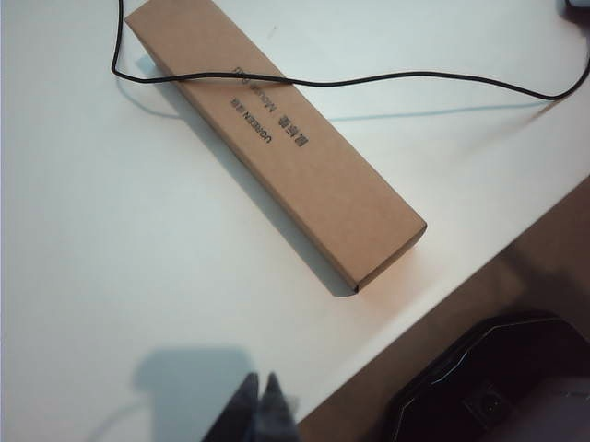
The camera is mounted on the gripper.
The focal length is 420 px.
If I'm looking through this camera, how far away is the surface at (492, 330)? 88.8 cm
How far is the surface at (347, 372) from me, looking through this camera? 33.2 cm
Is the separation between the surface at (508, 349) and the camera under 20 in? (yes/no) no
